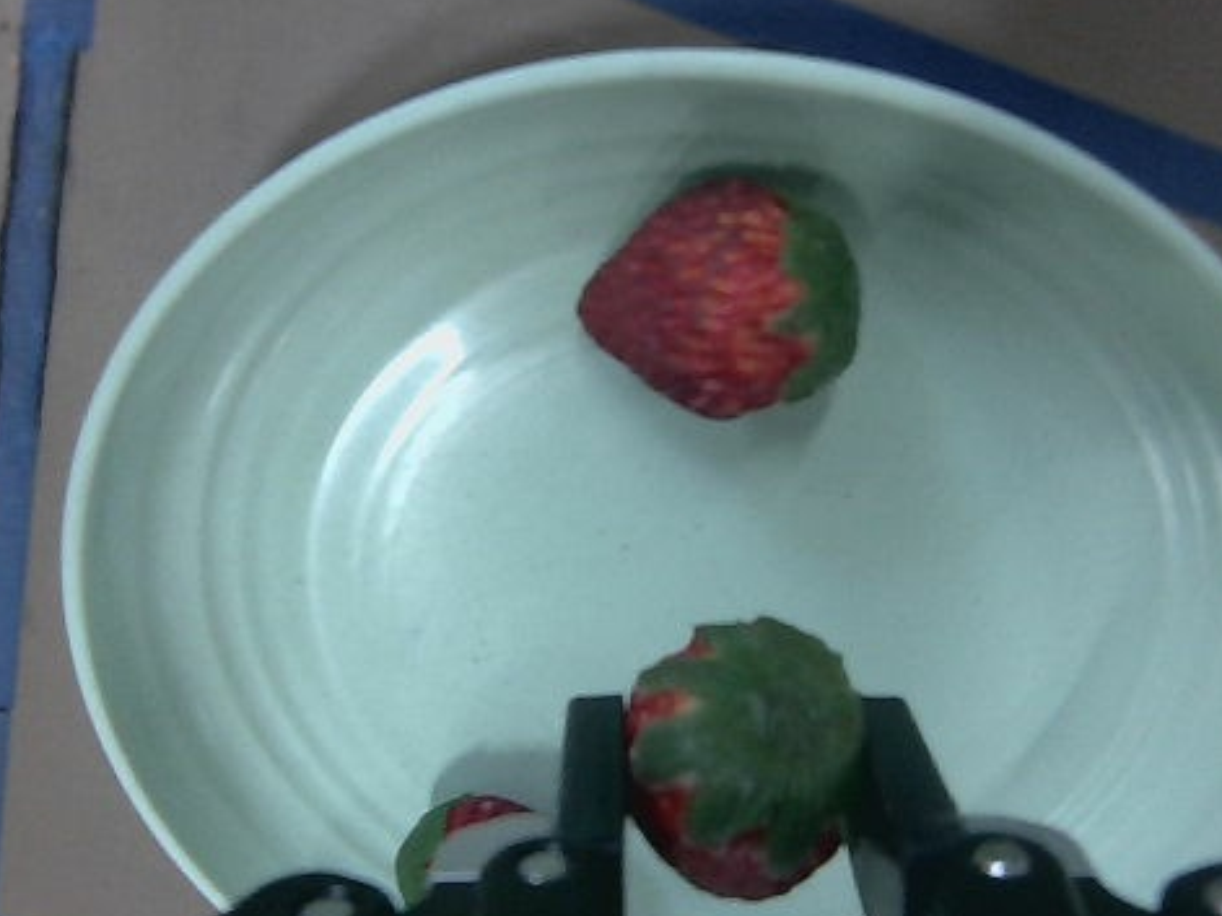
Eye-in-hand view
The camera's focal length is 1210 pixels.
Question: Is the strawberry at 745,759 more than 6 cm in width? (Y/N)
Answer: N

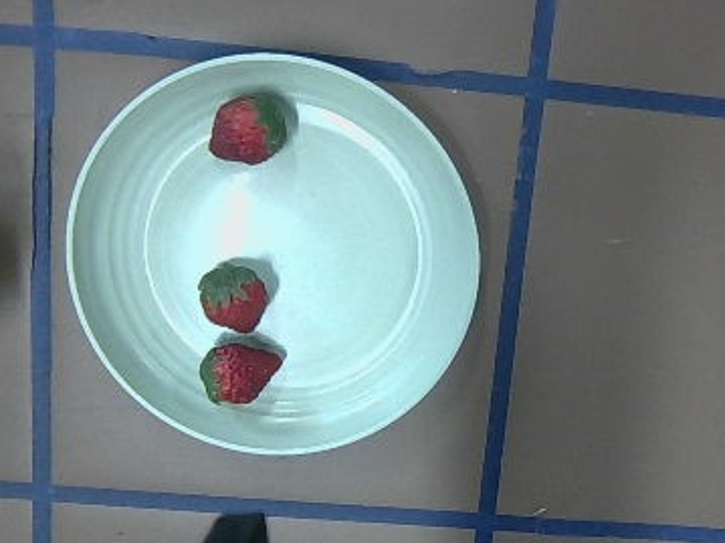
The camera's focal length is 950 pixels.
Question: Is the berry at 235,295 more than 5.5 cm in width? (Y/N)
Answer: N

